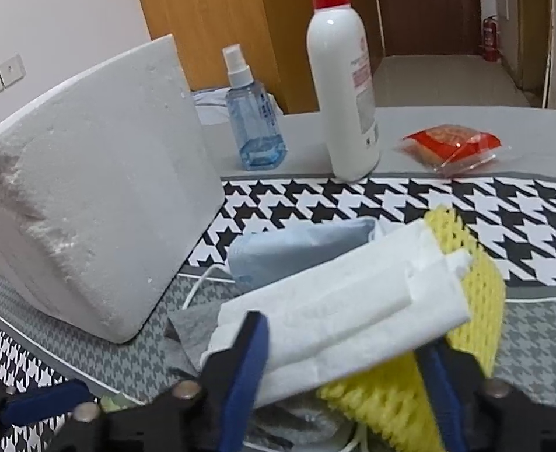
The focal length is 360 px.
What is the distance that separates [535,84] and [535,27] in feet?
1.490

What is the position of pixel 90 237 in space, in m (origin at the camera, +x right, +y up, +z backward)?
(-0.114, -0.006, -0.194)

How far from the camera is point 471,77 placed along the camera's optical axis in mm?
2431

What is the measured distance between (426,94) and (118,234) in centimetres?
256.4

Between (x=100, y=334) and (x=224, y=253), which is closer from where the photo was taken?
(x=100, y=334)

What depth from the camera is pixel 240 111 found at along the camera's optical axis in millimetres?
333

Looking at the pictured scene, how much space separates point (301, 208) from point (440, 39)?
11.986 feet

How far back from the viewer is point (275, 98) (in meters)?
1.420

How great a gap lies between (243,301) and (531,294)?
162 mm

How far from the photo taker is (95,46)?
1.155 metres

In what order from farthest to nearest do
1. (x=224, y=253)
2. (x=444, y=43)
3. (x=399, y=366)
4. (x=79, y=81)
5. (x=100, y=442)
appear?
(x=444, y=43)
(x=224, y=253)
(x=79, y=81)
(x=399, y=366)
(x=100, y=442)

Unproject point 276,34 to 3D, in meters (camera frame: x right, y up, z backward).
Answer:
(-0.031, 0.762, -1.283)

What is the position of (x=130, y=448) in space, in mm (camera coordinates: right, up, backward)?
(-38, -52, -69)

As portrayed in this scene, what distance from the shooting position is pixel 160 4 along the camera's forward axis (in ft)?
4.214

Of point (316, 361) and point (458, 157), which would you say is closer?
point (316, 361)

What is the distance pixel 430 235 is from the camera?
0.123m

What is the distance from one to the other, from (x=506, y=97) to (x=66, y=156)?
8.736 ft

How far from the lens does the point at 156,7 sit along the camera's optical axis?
1302mm

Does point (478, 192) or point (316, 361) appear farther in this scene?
point (478, 192)

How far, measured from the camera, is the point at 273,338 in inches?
5.20

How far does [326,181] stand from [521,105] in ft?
7.678

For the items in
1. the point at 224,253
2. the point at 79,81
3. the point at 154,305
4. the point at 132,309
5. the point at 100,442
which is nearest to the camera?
the point at 100,442

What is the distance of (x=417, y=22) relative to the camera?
9.781 feet
